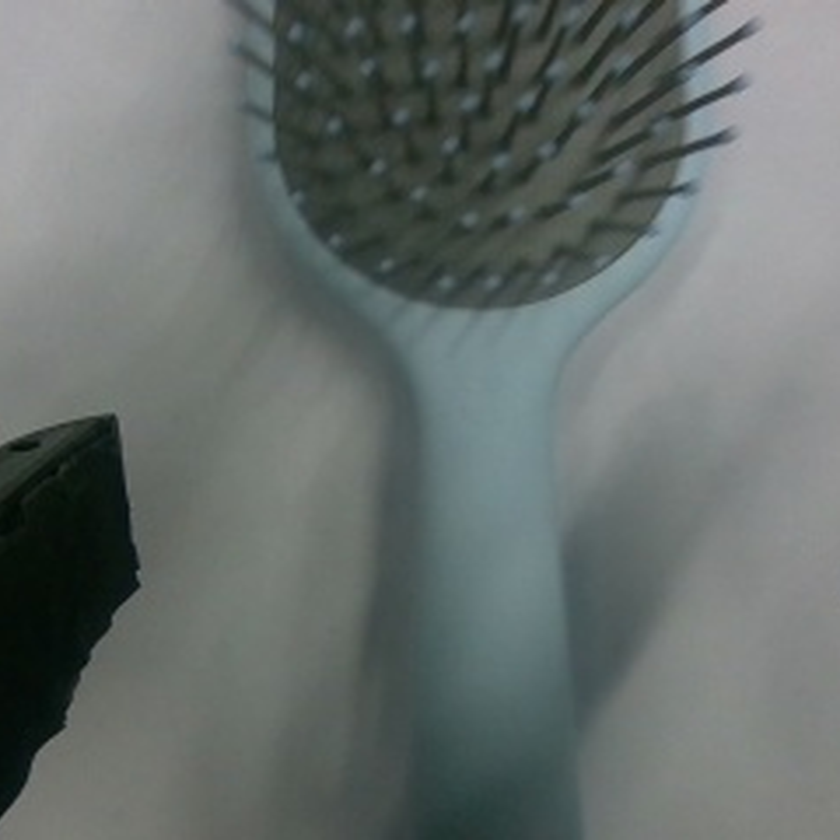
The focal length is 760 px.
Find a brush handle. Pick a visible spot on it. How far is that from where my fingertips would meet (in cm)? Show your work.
Where the fingertips would meet: at (492, 464), depth ≈ 11.2 cm
Brush handle: at (491, 663), depth ≈ 10.8 cm
Ahead = object depth - fingertip depth = 10.8 - 11.2 = -0.4 cm
Right of the fingertips ≈ 0.0 cm
Down from the fingertips ≈ 2.8 cm
Total distance = √(ahead² + right² + down²) = √((-0.4)² + 0.0² + 2.8²) = 2.8 cm
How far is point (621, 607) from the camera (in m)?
0.13
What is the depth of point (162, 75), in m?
0.13
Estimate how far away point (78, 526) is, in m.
0.08
